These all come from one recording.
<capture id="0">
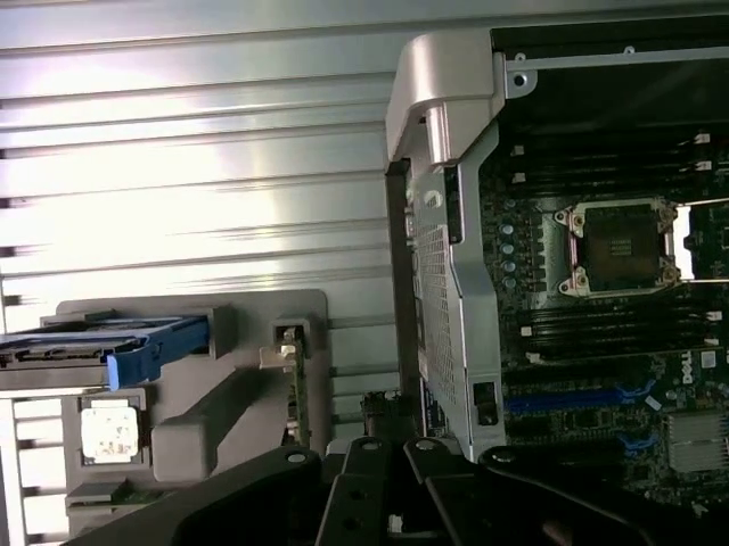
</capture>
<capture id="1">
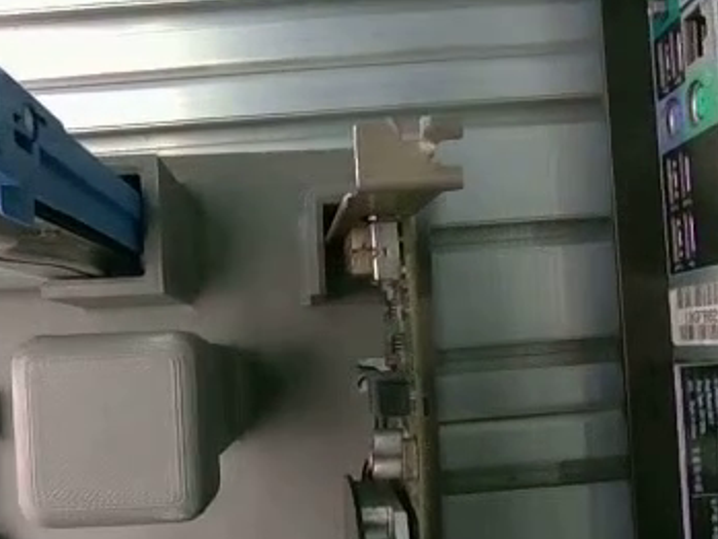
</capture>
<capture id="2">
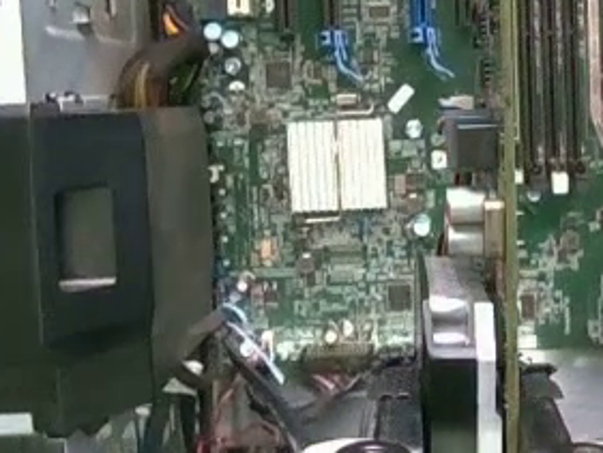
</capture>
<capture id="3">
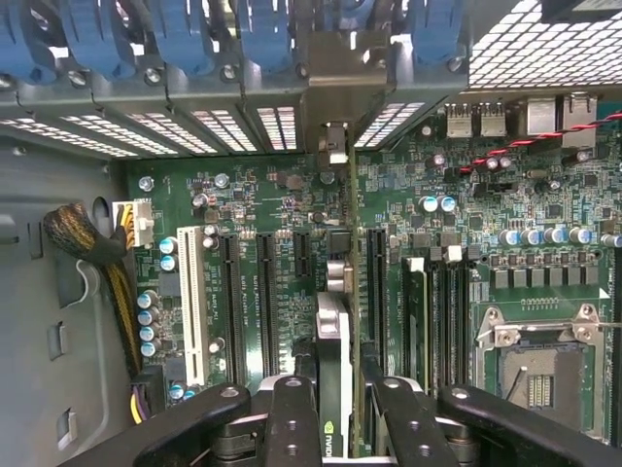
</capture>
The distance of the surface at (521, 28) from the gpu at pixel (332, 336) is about 0.114 metres.
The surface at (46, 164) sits 0.153 metres from the camera.
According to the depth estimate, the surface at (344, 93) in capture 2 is 0.385 metres from the camera.
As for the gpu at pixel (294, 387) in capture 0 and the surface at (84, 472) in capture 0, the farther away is the surface at (84, 472) in capture 0.
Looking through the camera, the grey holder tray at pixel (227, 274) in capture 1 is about 0.260 metres away.
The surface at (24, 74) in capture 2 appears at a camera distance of 0.252 metres.
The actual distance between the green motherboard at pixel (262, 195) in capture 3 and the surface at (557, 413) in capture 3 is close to 0.214 metres.
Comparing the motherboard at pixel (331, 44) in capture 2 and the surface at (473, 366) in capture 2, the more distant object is the motherboard at pixel (331, 44) in capture 2.
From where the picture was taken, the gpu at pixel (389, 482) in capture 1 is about 0.188 metres away.
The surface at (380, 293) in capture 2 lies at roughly 0.399 metres from the camera.
